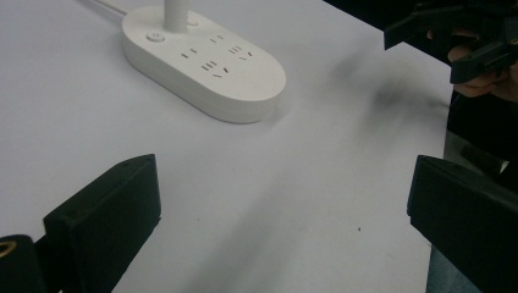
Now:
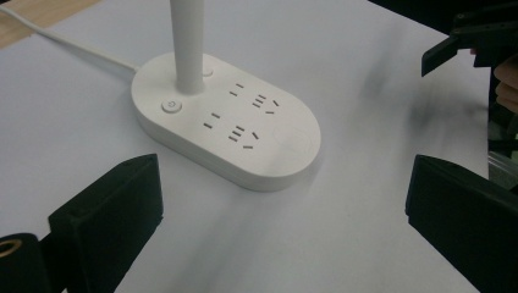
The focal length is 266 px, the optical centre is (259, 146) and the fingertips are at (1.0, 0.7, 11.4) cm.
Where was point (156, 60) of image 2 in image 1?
[149, 7]
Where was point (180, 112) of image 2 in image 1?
[162, 43]
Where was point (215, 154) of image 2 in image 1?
[186, 74]
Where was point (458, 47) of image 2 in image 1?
[418, 28]
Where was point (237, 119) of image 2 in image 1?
[212, 56]
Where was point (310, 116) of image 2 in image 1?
[279, 67]
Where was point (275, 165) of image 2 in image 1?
[240, 91]
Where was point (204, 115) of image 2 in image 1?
[183, 48]
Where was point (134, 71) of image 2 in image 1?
[129, 16]
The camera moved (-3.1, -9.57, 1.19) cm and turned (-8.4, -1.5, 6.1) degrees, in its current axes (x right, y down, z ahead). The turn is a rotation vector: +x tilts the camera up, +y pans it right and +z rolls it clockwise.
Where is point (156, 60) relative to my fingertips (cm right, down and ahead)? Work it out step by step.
Same point in image 1: (149, 7)
Lens distortion: small
With the camera's turn undone = (149, 7) rotated by (8.4, 1.5, -6.1) degrees = (130, -31)
Disparity in y = -31 - 60 = -91 px
Pixels from centre = -31 - 146 = -177 px
Depth = (focal length · move down - pixels from centre · move ahead) / disparity = (266 · (-9.57) - (-177) · 1.19) / (-91) = (-2545.62 - (-210.63)) / (-91) = -2334.99 / (-91) = 25.7 cm
Right of the camera = (x - centre x) · depth / focal length = (156 - 259) · 25.7 / 266 = -10.0 cm
Down from the camera = (y - centre y) · depth / focal length = (60 - 146) · 25.7 / 266 = -8.3 cm
Offset = (right, down, depth) - fingertips = (-10.0, -8.3, 25.7) - (1.0, 0.7, 11.4) = (-11.0, -9.0, 14.3) cm
Between the fingers? no
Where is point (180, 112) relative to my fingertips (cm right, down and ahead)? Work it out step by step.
Same point in image 1: (162, 43)
Lens distortion: small
With the camera's turn undone = (162, 43) rotated by (8.4, 1.5, -6.1) degrees = (150, 8)
Disparity in y = 8 - 112 = -104 px
Pixels from centre = 8 - 146 = -138 px
Depth = (focal length · move down - pixels from centre · move ahead) / disparity = (266 · (-9.57) - (-138) · 1.19) / (-104) = (-2545.62 - (-164.22)) / (-104) = -2381.4 / (-104) = 22.9 cm
Right of the camera = (x - centre x) · depth / focal length = (180 - 259) · 22.9 / 266 = -6.8 cm
Down from the camera = (y - centre y) · depth / focal length = (112 - 146) · 22.9 / 266 = -2.9 cm
Offset = (right, down, depth) - fingertips = (-6.8, -2.9, 22.9) - (1.0, 0.7, 11.4) = (-7.8, -3.6, 11.5) cm
Between the fingers? no
